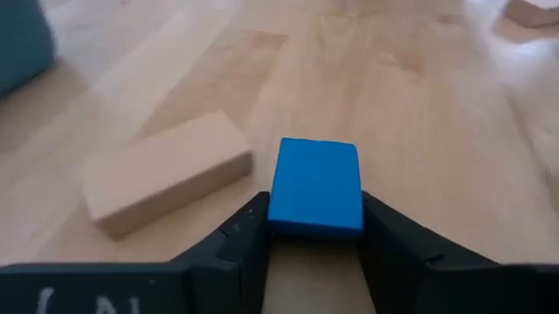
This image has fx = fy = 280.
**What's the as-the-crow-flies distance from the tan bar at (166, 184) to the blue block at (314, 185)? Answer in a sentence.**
In the real scene, the tan bar at (166, 184) and the blue block at (314, 185) are separated by 53 mm, point to point.

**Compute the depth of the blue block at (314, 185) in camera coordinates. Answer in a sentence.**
In camera coordinates, the blue block at (314, 185) has a depth of 91 mm.

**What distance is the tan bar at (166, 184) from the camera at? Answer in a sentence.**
From the lens, the tan bar at (166, 184) is about 101 mm away.

